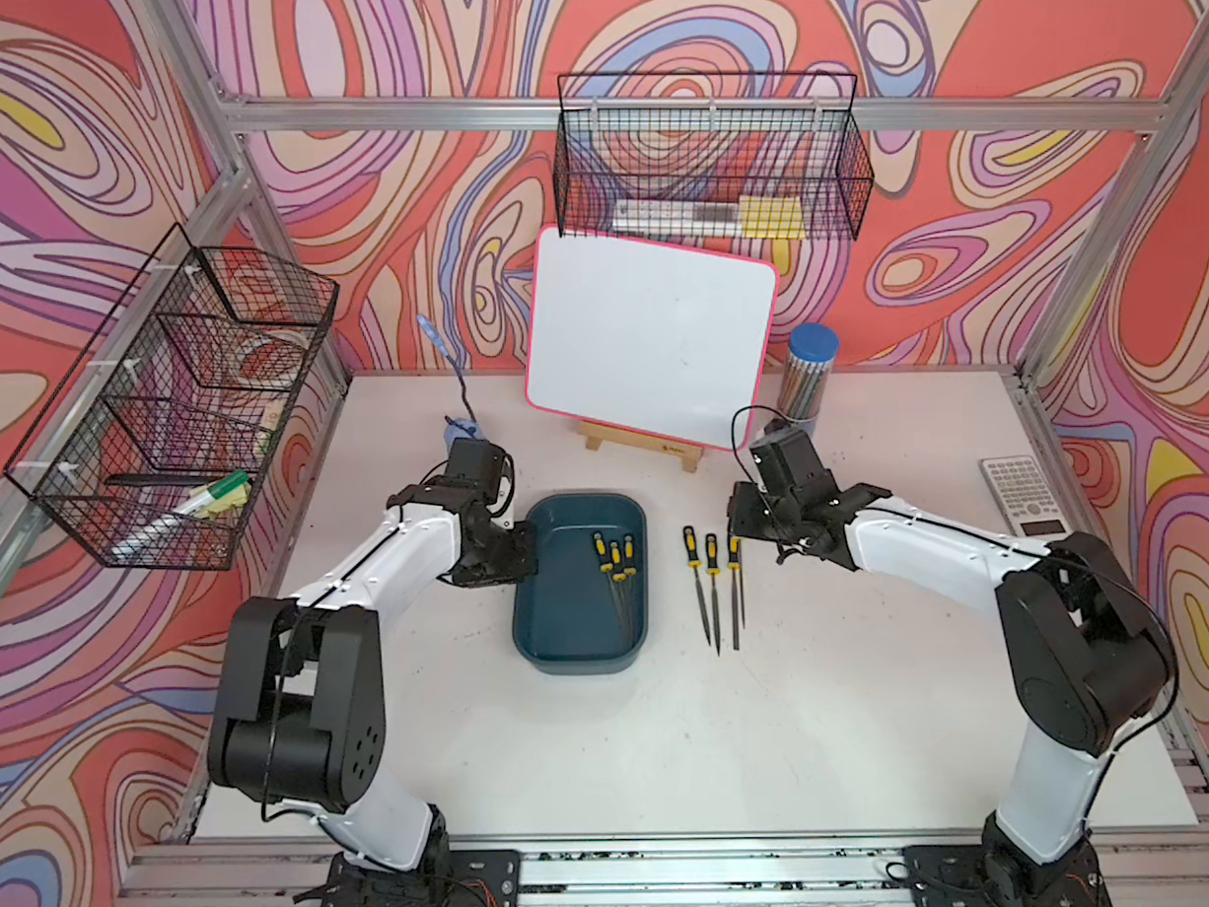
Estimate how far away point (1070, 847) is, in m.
0.638
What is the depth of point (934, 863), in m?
0.760
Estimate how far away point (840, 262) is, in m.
1.113
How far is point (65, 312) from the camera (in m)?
0.690
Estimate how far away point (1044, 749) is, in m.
0.559
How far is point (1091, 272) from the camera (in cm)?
109.4
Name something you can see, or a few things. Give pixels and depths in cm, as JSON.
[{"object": "file tool two", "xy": [712, 548], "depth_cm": 99.8}, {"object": "file tool one", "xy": [695, 562], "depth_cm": 99.0}, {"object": "teal plastic storage box", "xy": [570, 616], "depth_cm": 92.2}, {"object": "file tool five", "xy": [627, 541], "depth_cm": 100.1}, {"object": "wooden easel stand", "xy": [595, 435], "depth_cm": 110.9}, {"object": "yellow box in basket", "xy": [758, 223], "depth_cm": 84.4}]
